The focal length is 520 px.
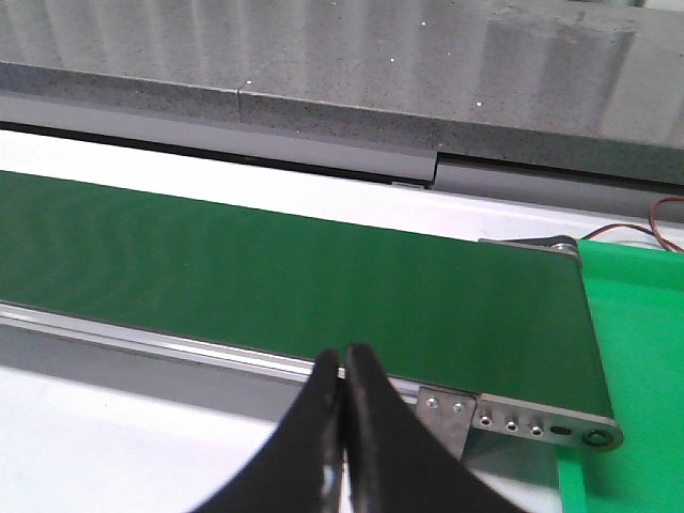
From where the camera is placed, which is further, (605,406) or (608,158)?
(608,158)

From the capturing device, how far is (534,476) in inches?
13.52

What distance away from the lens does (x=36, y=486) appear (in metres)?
0.33

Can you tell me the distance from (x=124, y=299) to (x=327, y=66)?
16.10 inches

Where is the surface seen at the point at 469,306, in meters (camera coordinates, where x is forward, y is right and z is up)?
(0.365, 0.091, -0.043)

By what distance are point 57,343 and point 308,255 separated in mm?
191

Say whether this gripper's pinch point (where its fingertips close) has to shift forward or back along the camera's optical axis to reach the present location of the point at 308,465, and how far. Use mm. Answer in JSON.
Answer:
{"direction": "back", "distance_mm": 46}

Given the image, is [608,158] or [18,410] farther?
[608,158]

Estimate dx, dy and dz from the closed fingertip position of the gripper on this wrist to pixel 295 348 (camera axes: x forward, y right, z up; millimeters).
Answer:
(214, -30, -34)

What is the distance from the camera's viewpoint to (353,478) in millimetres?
93

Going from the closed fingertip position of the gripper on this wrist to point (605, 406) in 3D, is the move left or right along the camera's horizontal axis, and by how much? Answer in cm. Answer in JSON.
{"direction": "right", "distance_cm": 14.9}

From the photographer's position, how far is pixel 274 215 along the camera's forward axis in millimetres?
438

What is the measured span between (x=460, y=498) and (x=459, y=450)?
0.30 metres

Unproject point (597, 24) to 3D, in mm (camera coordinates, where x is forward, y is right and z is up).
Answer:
(865, 422, 358)

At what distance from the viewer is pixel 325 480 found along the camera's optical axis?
0.220 feet

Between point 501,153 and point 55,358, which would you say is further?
point 501,153

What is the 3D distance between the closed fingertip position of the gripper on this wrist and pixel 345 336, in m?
0.23

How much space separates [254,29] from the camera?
2.468 feet

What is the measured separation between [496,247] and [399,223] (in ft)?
0.52

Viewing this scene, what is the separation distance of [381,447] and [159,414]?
1.108 feet

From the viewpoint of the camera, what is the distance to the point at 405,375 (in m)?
0.32

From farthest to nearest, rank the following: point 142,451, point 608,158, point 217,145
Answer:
1. point 217,145
2. point 608,158
3. point 142,451

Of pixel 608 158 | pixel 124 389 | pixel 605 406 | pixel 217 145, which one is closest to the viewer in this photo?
pixel 605 406

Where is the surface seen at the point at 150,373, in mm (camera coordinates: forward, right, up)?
(377, -134, -92)

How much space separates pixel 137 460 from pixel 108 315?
9.6cm

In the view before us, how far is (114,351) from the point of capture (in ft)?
1.24

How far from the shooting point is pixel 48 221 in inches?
16.55
